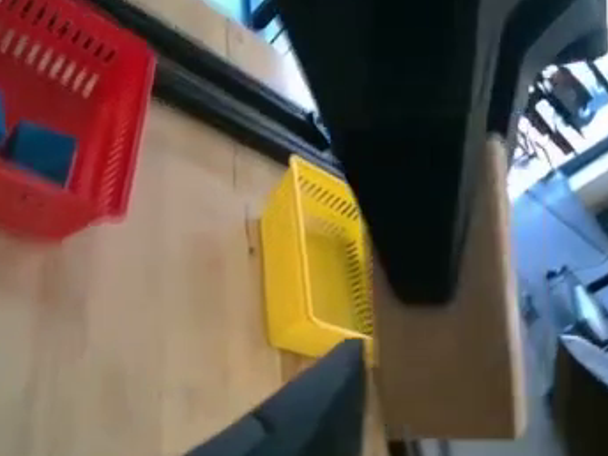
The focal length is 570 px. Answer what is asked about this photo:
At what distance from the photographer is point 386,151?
0.267ft

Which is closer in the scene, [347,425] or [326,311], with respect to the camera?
[347,425]

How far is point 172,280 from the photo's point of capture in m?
0.382

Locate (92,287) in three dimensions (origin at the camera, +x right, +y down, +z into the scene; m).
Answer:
(-0.114, 0.034, 0.342)

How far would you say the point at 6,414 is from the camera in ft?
0.911

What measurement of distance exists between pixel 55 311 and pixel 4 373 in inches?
1.65

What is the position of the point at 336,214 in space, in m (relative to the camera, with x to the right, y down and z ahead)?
(0.031, -0.011, 0.512)

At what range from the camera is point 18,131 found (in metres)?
0.343

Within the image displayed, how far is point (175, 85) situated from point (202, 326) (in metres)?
0.202

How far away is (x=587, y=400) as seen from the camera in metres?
0.079

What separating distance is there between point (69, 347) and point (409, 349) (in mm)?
252

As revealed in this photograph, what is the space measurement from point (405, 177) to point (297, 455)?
4.1cm

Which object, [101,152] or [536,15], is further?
[101,152]

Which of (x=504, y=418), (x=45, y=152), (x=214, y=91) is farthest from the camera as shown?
(x=214, y=91)

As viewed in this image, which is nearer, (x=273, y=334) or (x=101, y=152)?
(x=101, y=152)

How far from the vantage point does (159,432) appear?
0.318 meters

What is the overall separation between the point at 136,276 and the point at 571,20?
11.92 inches

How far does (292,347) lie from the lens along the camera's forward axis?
0.412 m

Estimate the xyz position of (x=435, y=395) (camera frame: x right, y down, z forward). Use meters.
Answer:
(0.025, 0.032, 0.106)

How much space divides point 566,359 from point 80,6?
0.383 metres

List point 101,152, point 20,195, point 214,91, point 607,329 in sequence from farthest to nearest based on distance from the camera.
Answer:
point 607,329 → point 214,91 → point 101,152 → point 20,195

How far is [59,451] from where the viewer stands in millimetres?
282

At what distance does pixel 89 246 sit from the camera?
1.172 feet
